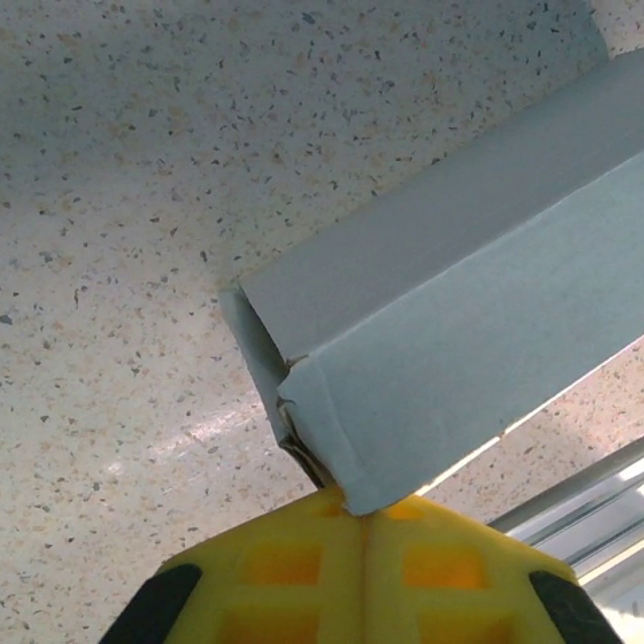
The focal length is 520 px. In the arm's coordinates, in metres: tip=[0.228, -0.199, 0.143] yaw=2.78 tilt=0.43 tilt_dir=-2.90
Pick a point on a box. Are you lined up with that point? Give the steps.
Box: at (412, 332)
Going straight down, the gripper lands at: (253, 334)
Error right in the picture ~ 0.005 m
Error up in the picture ~ 0.035 m
Picture right, in the arm's axes = (cos(yaw), sin(yaw)) = (cos(2.78), sin(2.78)) = (-0.935, 0.354)
Picture up, in the arm's axes = (-sin(yaw), cos(yaw)) = (-0.354, -0.935)
Move = error right * picture right + error up * picture up = 0.005 * (-0.935, 0.354) + 0.035 * (-0.354, -0.935) = (-0.017, -0.031) m
Goal = tip + move = (0.228, -0.199) + (-0.017, -0.031) = (0.211, -0.230) m
Length of the move = sqrt((-0.017)**2 + (-0.031)**2) = 0.035 m
Lined up (within 0.02 m)? 0.035 >= 0.02, so no
